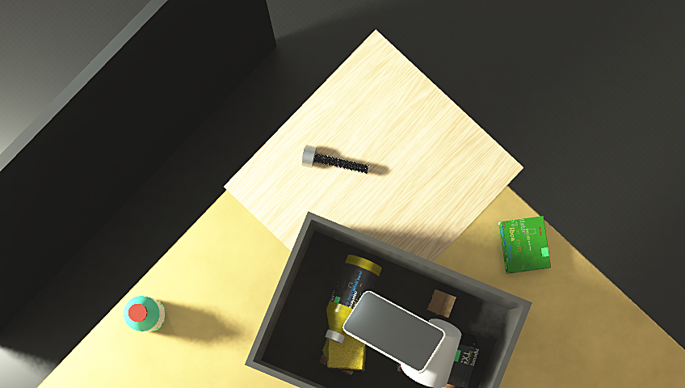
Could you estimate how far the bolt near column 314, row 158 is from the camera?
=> 246 centimeters
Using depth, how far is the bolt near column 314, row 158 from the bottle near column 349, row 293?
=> 27 centimeters
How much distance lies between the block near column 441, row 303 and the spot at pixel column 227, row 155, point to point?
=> 110 centimeters
